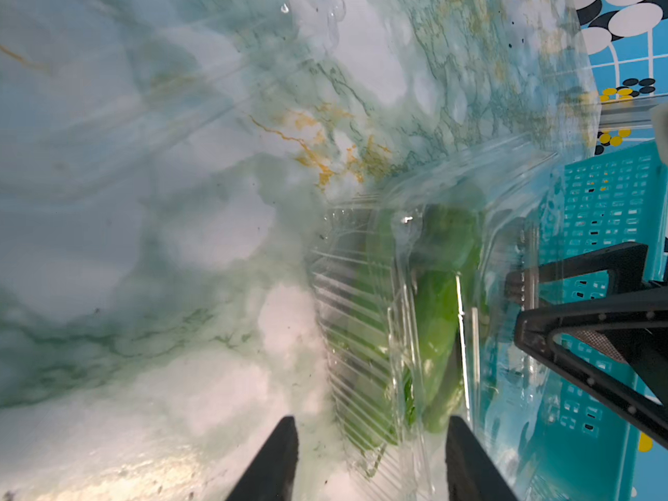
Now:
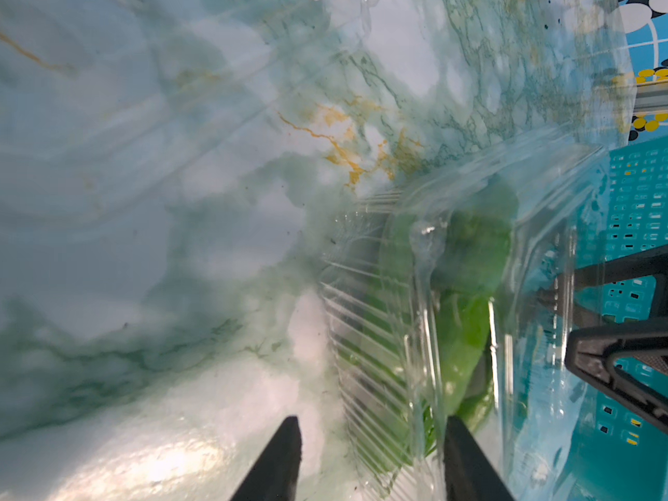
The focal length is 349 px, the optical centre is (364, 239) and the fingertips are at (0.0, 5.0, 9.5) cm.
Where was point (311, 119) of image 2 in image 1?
[282, 123]
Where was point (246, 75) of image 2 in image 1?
[217, 77]
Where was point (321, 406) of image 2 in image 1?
[291, 398]
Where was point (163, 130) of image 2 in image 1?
[136, 124]
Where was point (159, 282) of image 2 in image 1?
[132, 270]
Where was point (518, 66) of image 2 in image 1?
[483, 81]
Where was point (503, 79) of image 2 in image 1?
[469, 92]
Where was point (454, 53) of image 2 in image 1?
[420, 66]
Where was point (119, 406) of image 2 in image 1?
[88, 389]
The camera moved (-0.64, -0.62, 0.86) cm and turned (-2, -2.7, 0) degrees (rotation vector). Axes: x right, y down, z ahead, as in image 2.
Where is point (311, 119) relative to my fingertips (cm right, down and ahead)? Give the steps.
Same point in image 1: (282, 123)
Lens distortion: small
Without the rotation = (282, 123) rotated by (2, 2.7, 0) degrees = (298, 111)
Disparity in x = 298 - 311 = -13 px
Pixels from centre = 298 - 364 = -66 px
Depth = (focal length · move right - pixels from centre · move ahead) / disparity = (349 · (-0.64) - (-66) · 0.86) / (-13) = (-223.36 - (-56.76)) / (-13) = -166.6 / (-13) = 12.8 cm
Right of the camera ≈ -2.0 cm
Down from the camera ≈ -4.1 cm
Offset = (right, down, depth) - fingertips = (-2.0, -4.1, 12.8) - (0.0, 5.0, 9.5) = (-2.0, -9.1, 3.3) cm
Between the fingers? no
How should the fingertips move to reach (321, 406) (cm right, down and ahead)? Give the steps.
Same point in image 1: (291, 398)
Lens distortion: small
Without the rotation = (291, 398) rotated by (2, 2.7, 0) degrees = (309, 382)
Disparity in y = 382 - 406 = -24 px
Pixels from centre = 382 - 239 = 143 px
Depth = (focal length · move down - pixels from centre · move ahead) / disparity = (349 · (-0.62) - 143 · 0.86) / (-24) = (-216.38 - 122.98) / (-24) = -339.36 / (-24) = 14.1 cm
Right of the camera ≈ -1.8 cm
Down from the camera ≈ 6.3 cm
Offset = (right, down, depth) - fingertips = (-1.8, 6.3, 14.1) - (0.0, 5.0, 9.5) = (-1.8, 1.3, 4.6) cm
Between the fingers? no
